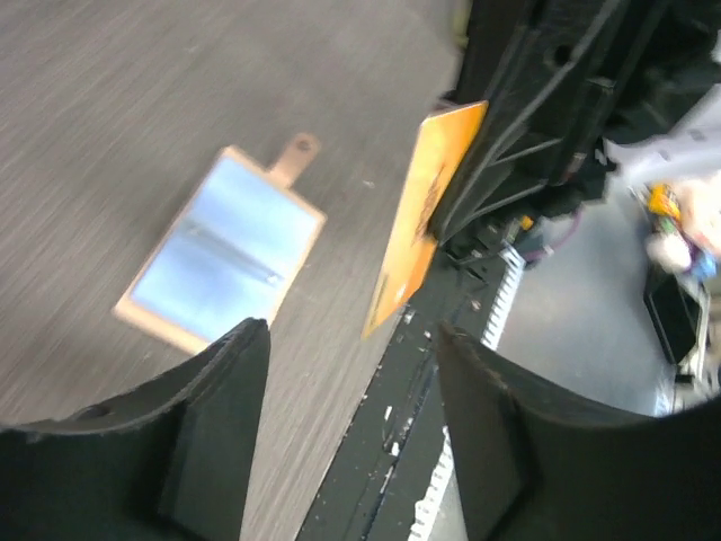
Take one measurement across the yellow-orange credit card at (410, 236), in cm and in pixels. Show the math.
True size ≈ 8.6 cm
Edges: (379, 325), (456, 108)
Size in pixels = sqrt((456 - 379)^2 + (325 - 108)^2) = 230 px
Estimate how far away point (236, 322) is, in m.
0.34
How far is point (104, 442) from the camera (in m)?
0.05
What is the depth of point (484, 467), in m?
0.09
